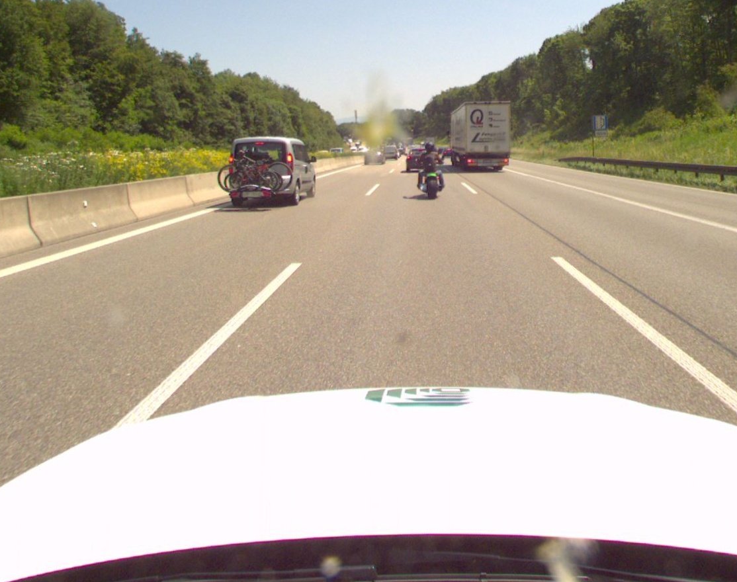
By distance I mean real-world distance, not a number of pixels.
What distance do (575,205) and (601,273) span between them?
851cm

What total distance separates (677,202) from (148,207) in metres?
12.7

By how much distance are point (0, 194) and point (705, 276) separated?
1059 centimetres

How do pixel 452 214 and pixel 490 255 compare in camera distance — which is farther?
pixel 452 214

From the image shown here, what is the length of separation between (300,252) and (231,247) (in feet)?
4.29

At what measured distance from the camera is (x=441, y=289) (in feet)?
22.7

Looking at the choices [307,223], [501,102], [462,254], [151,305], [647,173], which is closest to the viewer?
[151,305]

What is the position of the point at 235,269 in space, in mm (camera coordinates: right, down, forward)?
(-1634, -293, 8246)

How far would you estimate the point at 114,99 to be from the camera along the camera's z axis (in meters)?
75.7

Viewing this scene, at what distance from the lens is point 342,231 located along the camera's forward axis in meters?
11.7

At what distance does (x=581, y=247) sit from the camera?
926cm

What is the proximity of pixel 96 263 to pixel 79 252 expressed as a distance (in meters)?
1.34

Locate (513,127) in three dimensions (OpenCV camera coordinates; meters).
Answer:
(8.13, -8.91, 34.40)

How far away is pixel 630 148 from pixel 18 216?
115 feet

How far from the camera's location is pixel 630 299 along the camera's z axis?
617 centimetres

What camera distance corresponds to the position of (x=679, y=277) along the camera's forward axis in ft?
23.4

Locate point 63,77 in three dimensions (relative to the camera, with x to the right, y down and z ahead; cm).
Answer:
(-3400, -2348, 7065)

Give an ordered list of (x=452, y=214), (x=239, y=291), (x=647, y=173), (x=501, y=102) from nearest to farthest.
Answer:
1. (x=239, y=291)
2. (x=452, y=214)
3. (x=647, y=173)
4. (x=501, y=102)

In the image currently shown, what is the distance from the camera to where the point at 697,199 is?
52.3ft

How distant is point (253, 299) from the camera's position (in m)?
6.60

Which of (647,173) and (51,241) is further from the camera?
(647,173)

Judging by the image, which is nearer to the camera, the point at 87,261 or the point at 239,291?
the point at 239,291

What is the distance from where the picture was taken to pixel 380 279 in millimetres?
7432
